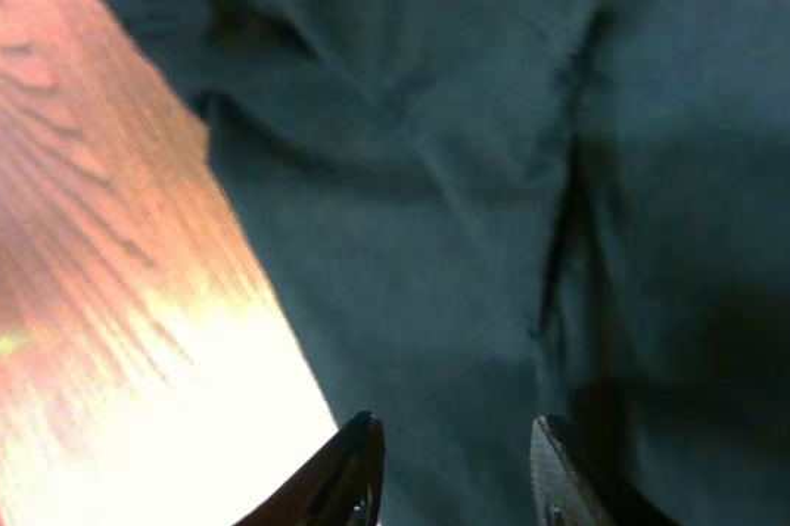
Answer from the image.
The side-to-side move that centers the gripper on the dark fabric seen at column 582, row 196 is 3 cm right.
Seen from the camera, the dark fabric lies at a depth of 12 cm.
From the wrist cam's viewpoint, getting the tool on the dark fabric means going up.
